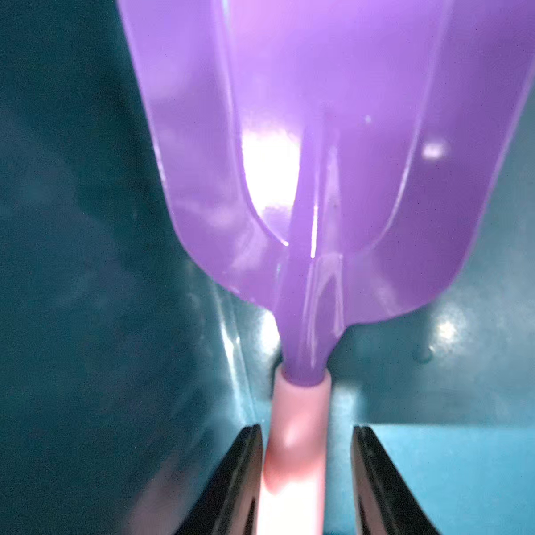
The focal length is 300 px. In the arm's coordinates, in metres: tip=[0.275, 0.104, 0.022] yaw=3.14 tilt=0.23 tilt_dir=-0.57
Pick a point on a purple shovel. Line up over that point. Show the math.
Purple shovel: pixel (347, 149)
Spot straight below the gripper: (313, 440)
Error right in the picture: about 0.007 m
Error up in the picture: about 0.081 m
Picture right, in the arm's axes = (cos(yaw), sin(yaw)) = (cos(3.14), sin(3.14)) = (-1.000, 0.002)
Picture up, in the arm's axes = (-sin(yaw), cos(yaw)) = (-0.002, -1.000)
Move = error right * picture right + error up * picture up = 0.007 * (-1.000, 0.002) + 0.081 * (-0.002, -1.000) = (-0.007, -0.081) m
Target = tip + move = (0.275, 0.104) + (-0.007, -0.081) = (0.268, 0.023) m
Distance to move = sqrt((-0.007)^2 + (-0.081)^2) = 0.081 m
Already lined up (within 0.02 m)? 0.081 >= 0.02, so no
